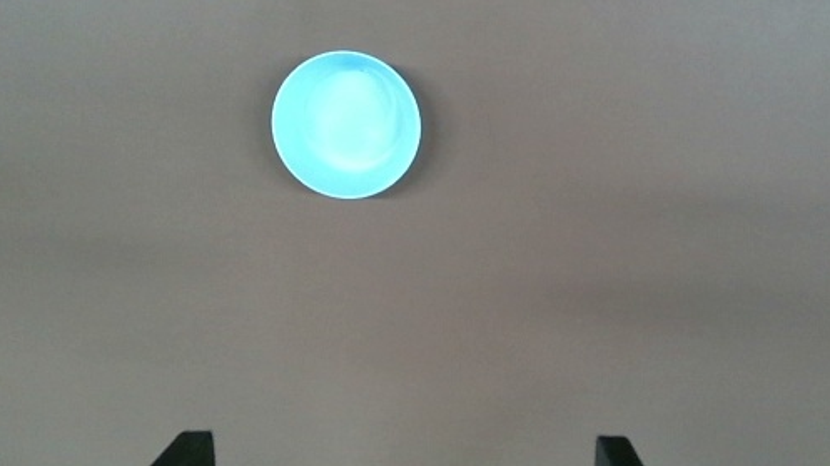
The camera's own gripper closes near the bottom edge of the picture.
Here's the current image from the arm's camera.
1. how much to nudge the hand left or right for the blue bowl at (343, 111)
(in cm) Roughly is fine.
left by 8 cm
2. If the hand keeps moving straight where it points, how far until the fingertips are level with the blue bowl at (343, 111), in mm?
411 mm
